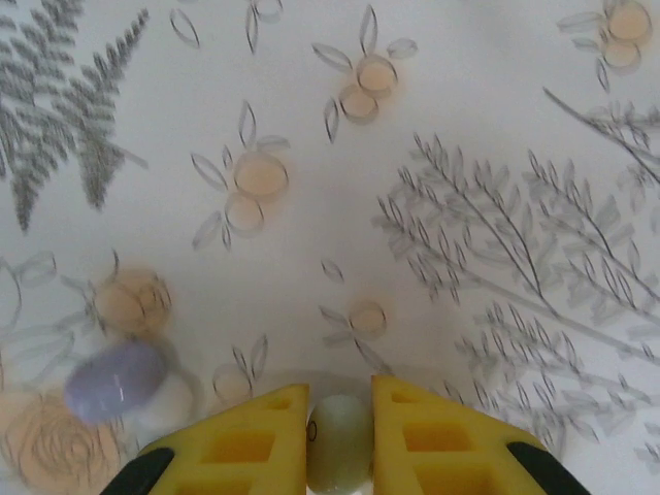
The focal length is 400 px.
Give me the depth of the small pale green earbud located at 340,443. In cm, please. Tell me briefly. Roughly 8.2 cm from the viewpoint.
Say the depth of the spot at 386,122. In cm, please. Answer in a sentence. The spot at 386,122 sits about 9.7 cm away.
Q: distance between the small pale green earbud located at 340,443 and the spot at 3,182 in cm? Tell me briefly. Straight line: 10.3 cm.
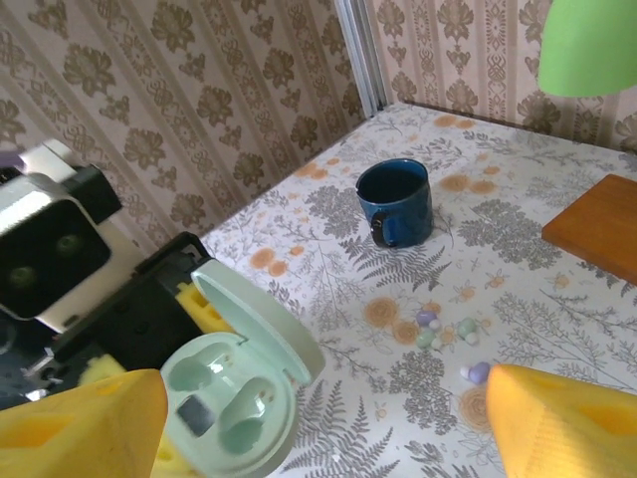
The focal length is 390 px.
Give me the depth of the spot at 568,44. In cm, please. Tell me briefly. Roughly 32.5 cm from the viewpoint.
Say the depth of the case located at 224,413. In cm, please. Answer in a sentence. The case located at 224,413 sits about 12.7 cm away.
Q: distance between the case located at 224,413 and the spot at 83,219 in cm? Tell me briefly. Straight line: 8.7 cm.
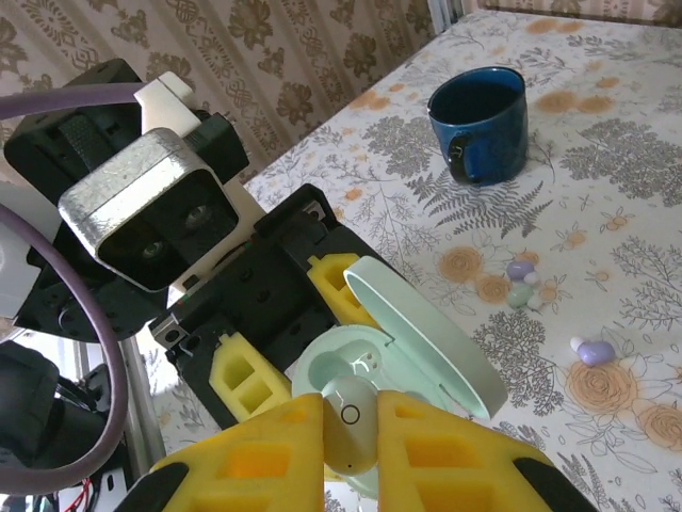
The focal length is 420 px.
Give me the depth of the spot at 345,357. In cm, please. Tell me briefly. Roughly 14.5 cm from the viewpoint.
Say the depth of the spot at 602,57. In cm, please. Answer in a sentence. The spot at 602,57 sits about 48.3 cm away.
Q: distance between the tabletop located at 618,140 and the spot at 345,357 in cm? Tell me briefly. Straight line: 39.7 cm.
